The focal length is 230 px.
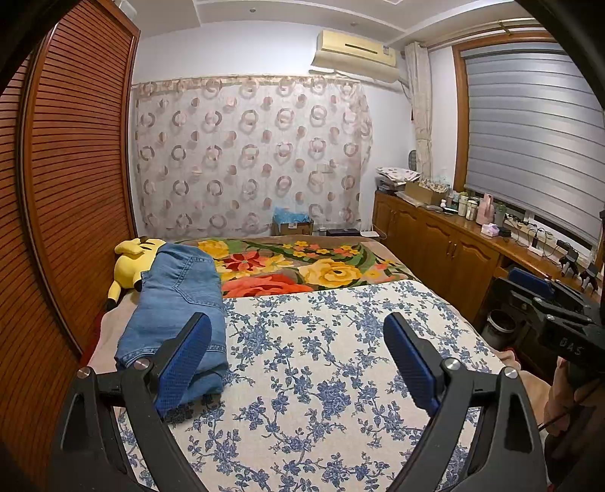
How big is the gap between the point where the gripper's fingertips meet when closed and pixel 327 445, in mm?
219

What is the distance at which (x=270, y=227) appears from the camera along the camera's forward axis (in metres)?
2.159

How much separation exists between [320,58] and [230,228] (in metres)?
1.743

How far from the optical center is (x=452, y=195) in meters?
1.656

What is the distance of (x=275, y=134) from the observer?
6.076 ft

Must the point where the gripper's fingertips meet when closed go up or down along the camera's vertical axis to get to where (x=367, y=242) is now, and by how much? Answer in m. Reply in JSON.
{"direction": "up", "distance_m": 0.126}

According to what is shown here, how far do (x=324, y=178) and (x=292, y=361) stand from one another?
1.974 meters

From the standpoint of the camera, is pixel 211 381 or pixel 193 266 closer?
pixel 211 381

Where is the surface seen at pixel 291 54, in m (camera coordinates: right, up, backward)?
(-0.048, 1.808, -1.552)

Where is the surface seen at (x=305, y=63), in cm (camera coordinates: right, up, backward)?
(7.5, 173.3, -161.2)

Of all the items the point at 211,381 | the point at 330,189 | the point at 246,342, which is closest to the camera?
the point at 211,381

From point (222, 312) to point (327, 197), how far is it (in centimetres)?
195.8

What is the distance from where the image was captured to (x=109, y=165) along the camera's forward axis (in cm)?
75.1

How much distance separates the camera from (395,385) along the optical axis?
0.297 metres

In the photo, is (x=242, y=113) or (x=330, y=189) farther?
(x=330, y=189)

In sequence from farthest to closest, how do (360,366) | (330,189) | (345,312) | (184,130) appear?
1. (330,189)
2. (184,130)
3. (345,312)
4. (360,366)

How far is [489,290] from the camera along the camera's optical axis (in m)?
1.088

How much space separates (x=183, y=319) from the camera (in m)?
0.297

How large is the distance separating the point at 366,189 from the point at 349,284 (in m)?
1.488

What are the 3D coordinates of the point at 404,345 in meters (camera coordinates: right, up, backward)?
(0.047, -0.039, -0.091)

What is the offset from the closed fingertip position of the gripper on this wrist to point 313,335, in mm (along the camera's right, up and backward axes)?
(29, -107, -274)

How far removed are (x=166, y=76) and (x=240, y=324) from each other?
2.224m

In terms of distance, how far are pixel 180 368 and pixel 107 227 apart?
3.449 feet

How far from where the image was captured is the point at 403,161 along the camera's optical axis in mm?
2172

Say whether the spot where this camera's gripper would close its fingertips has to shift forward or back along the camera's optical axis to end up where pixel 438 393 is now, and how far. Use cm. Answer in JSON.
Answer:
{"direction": "back", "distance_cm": 7.0}

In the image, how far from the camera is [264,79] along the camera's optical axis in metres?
1.618

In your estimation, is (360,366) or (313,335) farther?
(313,335)
